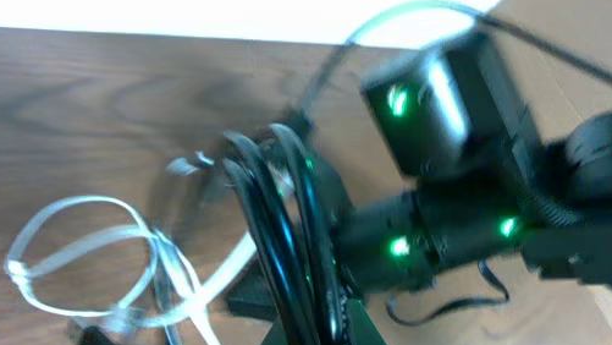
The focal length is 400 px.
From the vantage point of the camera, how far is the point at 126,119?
434 millimetres

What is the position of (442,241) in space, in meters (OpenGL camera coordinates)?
(0.070, -0.035, -0.200)

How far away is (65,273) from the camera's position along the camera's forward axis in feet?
1.107

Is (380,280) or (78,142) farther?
(78,142)

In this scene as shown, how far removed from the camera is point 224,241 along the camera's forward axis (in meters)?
0.428

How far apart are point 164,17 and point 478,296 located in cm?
60.1

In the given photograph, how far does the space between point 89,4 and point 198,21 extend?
131 mm

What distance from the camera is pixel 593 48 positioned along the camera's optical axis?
0.744 metres

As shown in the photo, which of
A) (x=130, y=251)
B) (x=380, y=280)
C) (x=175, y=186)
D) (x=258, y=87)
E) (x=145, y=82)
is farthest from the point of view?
(x=258, y=87)

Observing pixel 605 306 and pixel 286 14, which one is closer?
pixel 286 14

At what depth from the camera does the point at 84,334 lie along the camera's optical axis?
12.77 inches

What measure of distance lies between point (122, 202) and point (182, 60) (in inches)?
8.31

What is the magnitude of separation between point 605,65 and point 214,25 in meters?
0.724

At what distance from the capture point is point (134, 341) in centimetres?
34.0

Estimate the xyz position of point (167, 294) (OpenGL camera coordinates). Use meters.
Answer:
(-0.128, -0.113, -0.373)

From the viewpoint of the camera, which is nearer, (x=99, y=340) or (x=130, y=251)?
(x=99, y=340)

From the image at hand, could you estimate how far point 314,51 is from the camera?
67.7 centimetres

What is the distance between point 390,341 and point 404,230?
33.0cm

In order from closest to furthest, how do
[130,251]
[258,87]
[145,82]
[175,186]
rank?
1. [130,251]
2. [175,186]
3. [145,82]
4. [258,87]

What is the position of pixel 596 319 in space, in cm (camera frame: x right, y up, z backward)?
(60.8, -30.8, -78.8)

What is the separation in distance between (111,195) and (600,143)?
0.388 meters

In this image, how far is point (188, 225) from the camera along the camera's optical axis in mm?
415

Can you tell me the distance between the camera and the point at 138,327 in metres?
0.347
